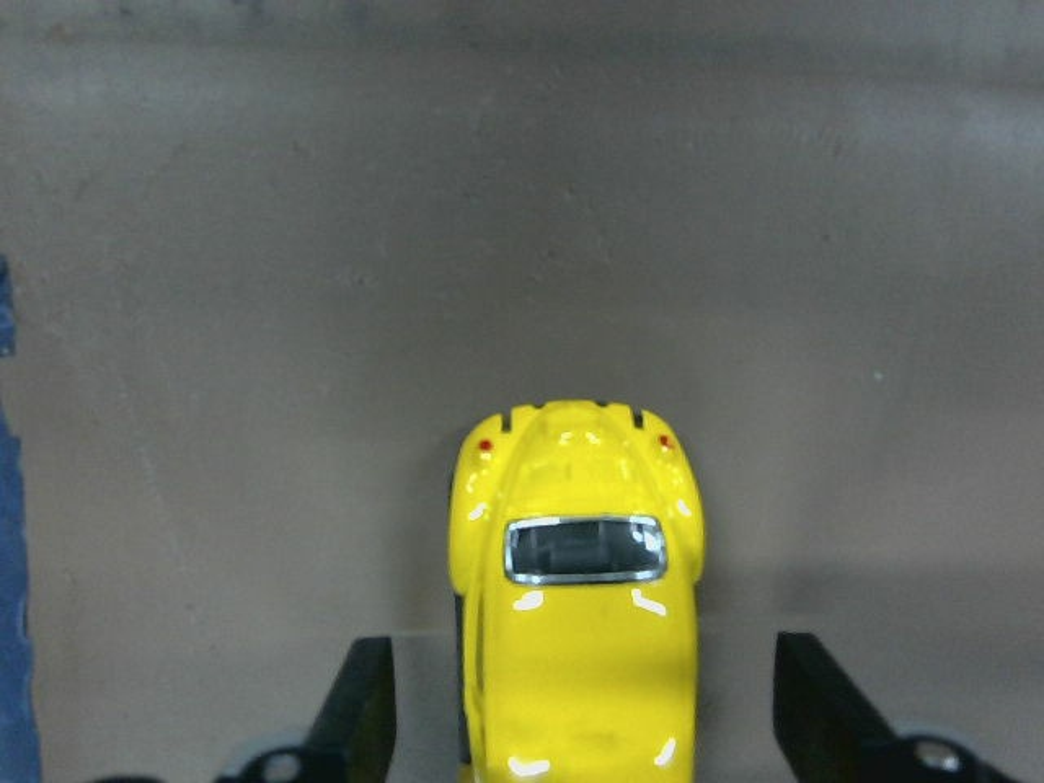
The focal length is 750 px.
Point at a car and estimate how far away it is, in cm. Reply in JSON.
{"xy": [578, 513], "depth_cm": 12.8}
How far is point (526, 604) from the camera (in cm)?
12.3
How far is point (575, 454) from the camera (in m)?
0.134
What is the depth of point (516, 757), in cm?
12.0
